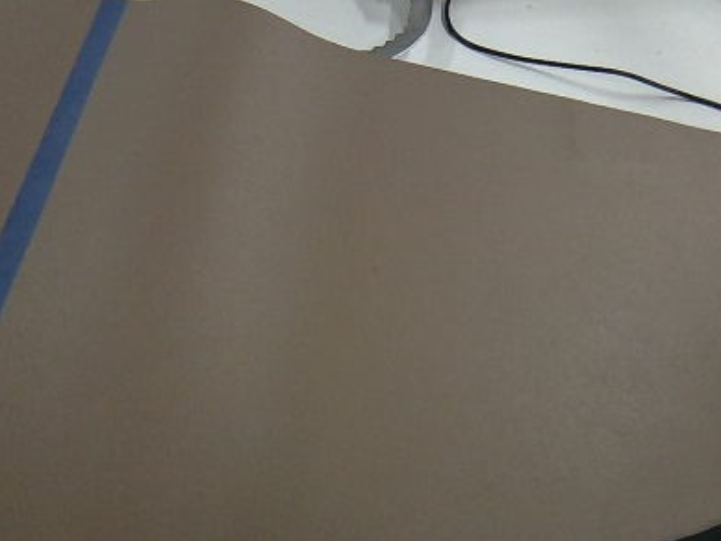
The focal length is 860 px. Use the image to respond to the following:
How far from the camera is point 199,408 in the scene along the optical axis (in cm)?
27.5

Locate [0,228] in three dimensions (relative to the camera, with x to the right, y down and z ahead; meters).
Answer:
(-0.120, -0.013, 0.306)

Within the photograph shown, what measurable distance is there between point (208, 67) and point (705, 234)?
0.712 ft

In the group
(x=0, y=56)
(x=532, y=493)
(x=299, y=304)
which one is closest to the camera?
(x=532, y=493)

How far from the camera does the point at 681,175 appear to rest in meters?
0.375

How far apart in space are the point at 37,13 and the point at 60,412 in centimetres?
18.3

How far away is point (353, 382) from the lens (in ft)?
0.946

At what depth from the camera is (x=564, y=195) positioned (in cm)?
35.6

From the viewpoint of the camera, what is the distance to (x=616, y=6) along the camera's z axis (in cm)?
62.8

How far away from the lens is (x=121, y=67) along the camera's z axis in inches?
14.19

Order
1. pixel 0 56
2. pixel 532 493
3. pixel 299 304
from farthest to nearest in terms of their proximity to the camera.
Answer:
1. pixel 0 56
2. pixel 299 304
3. pixel 532 493

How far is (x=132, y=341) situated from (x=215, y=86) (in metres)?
0.124

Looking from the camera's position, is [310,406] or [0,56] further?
[0,56]

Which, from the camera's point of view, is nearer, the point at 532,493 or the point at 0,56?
the point at 532,493

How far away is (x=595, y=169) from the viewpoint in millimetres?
369

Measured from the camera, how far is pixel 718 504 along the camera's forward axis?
280mm

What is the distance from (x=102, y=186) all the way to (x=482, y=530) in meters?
0.181

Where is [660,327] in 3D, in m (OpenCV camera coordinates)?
(0.115, 0.021, 0.322)

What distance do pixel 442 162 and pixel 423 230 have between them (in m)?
0.039

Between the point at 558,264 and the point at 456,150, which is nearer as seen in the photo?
the point at 558,264

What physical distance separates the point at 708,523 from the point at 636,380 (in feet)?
0.185

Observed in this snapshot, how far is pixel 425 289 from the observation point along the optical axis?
0.317 metres

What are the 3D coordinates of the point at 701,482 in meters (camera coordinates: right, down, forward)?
(0.118, 0.073, 0.284)
